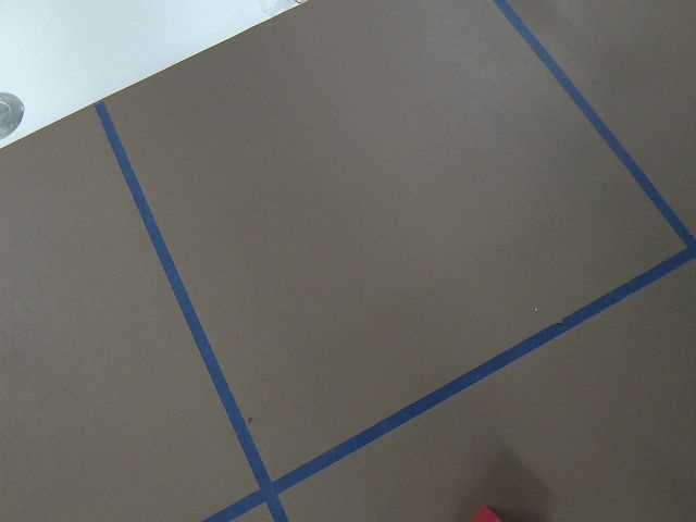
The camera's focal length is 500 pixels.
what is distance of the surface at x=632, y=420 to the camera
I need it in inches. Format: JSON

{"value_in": 15.4}

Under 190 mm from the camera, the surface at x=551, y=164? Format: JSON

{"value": false}

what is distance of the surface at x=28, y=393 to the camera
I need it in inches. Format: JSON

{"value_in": 16.8}

